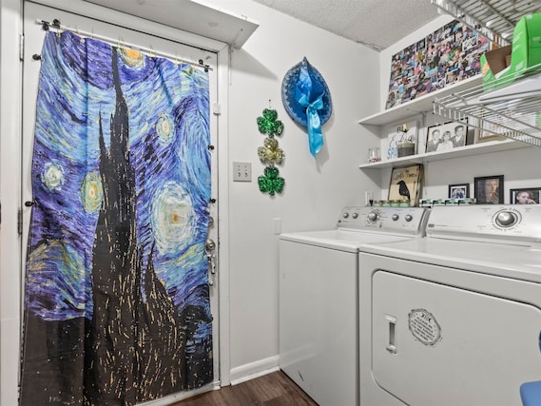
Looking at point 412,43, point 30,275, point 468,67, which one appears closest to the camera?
point 30,275

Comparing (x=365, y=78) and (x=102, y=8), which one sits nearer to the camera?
(x=102, y=8)

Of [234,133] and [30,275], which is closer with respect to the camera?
[30,275]

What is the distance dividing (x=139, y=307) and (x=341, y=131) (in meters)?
1.86

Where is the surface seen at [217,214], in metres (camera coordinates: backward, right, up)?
(-1.82, -0.34, -0.07)

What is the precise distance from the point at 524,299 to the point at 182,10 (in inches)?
75.5

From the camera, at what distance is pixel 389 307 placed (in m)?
1.22

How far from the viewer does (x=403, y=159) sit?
2.05m

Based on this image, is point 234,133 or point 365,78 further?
point 365,78

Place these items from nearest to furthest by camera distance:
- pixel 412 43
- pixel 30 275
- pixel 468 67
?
pixel 30 275 → pixel 468 67 → pixel 412 43

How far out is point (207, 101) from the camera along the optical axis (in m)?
1.77

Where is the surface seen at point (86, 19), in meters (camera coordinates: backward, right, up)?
(-1.49, -0.95, 0.95)

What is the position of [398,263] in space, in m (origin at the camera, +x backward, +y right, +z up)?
(-1.18, 0.54, -0.26)

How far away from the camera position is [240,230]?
1880mm

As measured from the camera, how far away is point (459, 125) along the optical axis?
1.89m

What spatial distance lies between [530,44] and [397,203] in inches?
59.3

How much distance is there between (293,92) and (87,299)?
1.78 m

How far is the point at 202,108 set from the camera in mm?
1751

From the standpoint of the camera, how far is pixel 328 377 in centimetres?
153

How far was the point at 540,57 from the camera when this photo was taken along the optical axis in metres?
0.56

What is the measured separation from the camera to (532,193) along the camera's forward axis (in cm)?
158

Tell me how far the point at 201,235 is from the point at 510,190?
1883mm

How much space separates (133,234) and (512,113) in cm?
166
